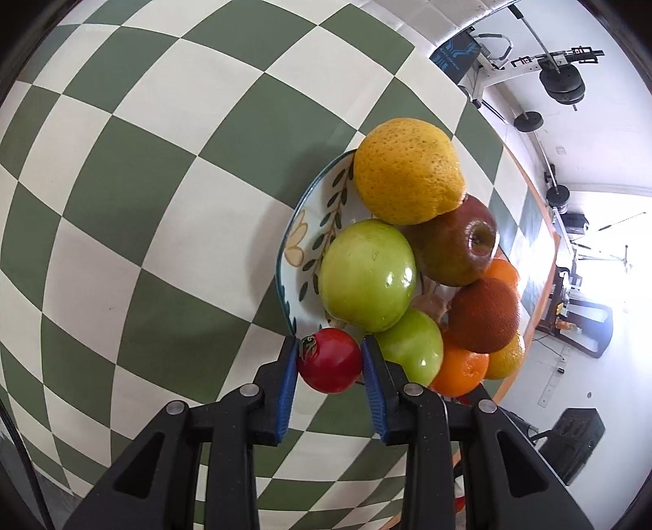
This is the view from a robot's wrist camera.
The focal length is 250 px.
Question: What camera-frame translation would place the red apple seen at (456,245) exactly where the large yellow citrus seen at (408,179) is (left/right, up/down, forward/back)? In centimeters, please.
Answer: Left 3.8cm; up 3.0cm; back 2.3cm

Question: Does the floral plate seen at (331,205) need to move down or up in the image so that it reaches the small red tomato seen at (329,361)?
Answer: Down

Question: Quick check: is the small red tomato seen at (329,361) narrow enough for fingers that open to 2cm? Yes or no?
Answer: No

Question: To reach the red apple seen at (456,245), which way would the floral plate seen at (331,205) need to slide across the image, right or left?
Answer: Right

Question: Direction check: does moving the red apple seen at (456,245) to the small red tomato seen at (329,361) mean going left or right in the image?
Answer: Left

